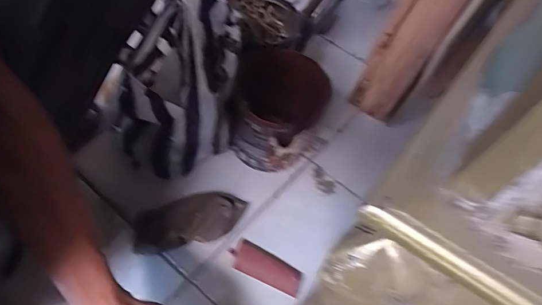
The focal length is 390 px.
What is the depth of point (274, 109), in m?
0.581
